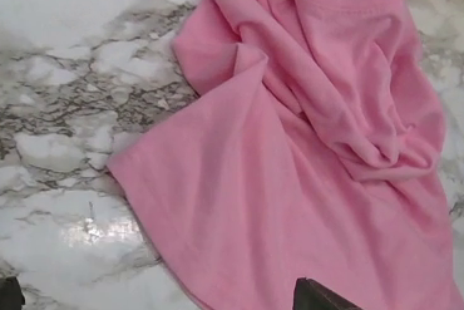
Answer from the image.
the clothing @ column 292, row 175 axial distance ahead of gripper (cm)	17.6
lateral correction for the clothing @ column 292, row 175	right
